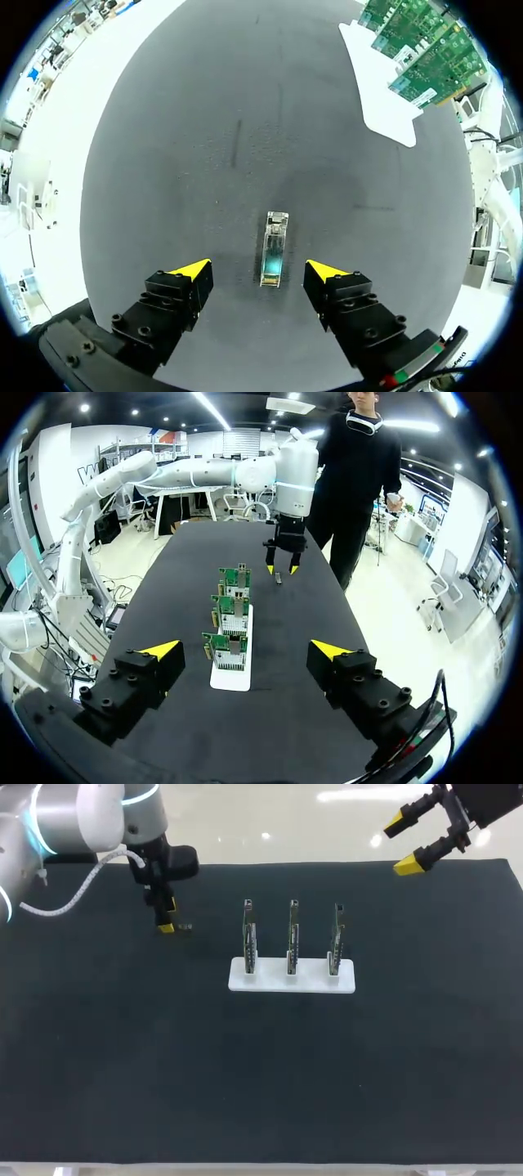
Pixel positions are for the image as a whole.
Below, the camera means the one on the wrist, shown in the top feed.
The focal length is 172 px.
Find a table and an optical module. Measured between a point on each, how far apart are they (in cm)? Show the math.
Table: pixel (205, 122), depth ≈ 13.0 cm
Optical module: pixel (275, 250), depth ≈ 11.7 cm
Offset across the image ≈ 11.6 cm
Depth offset = 13.0 - 11.7 = 1.3 cm
Straight-line distance = √(offset across the image² + depth offset²) = √(11.6² + 1.3²) = 11.7 cm
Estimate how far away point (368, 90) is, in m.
0.138
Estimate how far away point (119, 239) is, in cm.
11.7
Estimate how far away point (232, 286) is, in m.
0.120
